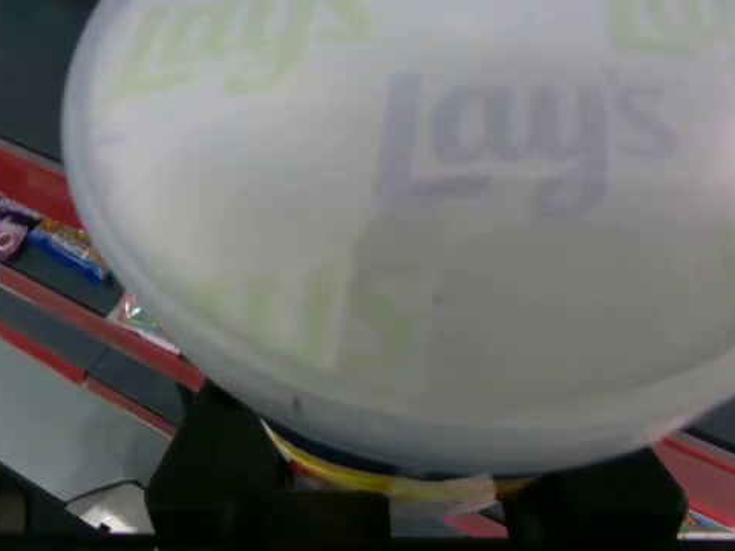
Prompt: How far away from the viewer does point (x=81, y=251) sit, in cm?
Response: It's roughly 74.1 centimeters from the lens.

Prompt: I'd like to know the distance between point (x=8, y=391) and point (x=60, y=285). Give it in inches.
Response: My estimate is 25.8 inches.

